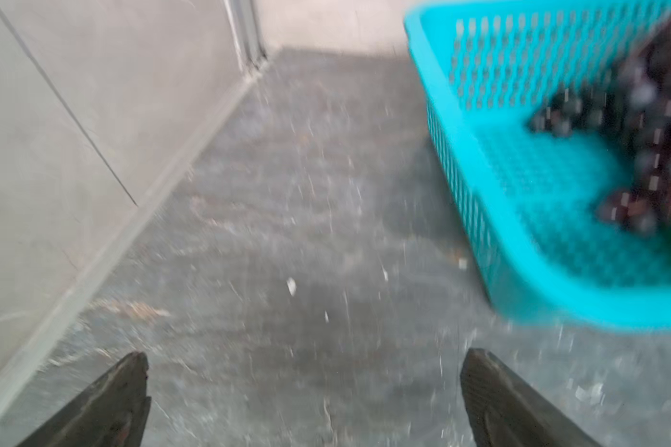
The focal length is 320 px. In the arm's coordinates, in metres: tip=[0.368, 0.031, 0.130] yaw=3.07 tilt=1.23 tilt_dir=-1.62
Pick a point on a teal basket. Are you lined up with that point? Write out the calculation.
Teal basket: pixel (494, 51)
Spot straight below the gripper: (324, 444)
Error right in the image ~ 0.170 m
Error up in the image ~ 0.258 m
Image right, in the arm's axes = (cos(yaw), sin(yaw)) = (cos(3.07), sin(3.07)) = (-0.997, 0.072)
Image up, in the arm's axes = (-sin(yaw), cos(yaw)) = (-0.072, -0.997)
Move = error right * image right + error up * image up = 0.170 * (-0.997, 0.072) + 0.258 * (-0.072, -0.997) = (-0.188, -0.245) m
New position = tip + move = (0.368, 0.031) + (-0.188, -0.245) = (0.180, -0.214) m
Distance to move = sqrt((-0.188)**2 + (-0.245)**2) = 0.309 m
Lined up (within 0.02 m)? 0.309 >= 0.02, so no
